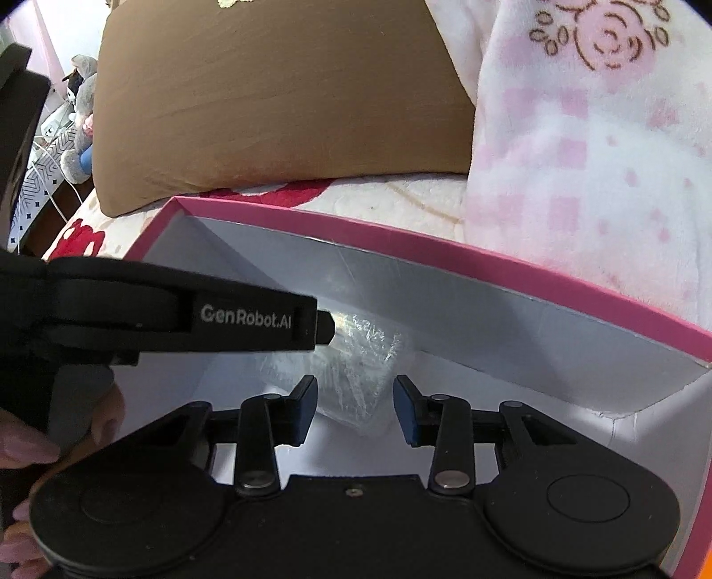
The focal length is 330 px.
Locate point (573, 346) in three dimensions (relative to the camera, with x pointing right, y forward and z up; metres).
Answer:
(0.075, 0.096, -0.013)

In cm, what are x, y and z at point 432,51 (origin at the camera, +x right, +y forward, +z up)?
(4.2, 13.5, 13.8)

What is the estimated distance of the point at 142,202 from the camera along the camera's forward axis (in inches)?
13.49

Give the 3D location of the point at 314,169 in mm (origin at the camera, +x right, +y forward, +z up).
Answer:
(-30, 238, 107)

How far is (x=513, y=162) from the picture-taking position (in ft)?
0.37

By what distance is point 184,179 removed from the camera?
28.6 cm

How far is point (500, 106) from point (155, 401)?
0.24 m

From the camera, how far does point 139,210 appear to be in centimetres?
36.5

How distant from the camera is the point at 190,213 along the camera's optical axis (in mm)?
160

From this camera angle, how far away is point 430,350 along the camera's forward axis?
0.17m

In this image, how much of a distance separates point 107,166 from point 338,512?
0.48 m

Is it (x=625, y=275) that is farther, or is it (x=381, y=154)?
(x=381, y=154)

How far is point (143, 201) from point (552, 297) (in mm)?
431

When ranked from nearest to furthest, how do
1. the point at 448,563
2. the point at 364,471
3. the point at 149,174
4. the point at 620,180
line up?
the point at 448,563
the point at 620,180
the point at 364,471
the point at 149,174

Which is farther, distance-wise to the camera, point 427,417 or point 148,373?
point 148,373

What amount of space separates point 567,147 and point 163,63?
0.33m

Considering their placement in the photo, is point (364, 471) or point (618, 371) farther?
point (364, 471)

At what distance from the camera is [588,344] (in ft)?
0.29

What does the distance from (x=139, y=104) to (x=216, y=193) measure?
0.474ft

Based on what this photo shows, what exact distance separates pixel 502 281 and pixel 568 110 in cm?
7.7

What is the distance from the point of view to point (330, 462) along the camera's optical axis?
164mm

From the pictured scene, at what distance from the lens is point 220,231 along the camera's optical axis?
15.8cm

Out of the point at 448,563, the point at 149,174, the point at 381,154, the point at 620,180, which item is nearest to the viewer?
the point at 448,563
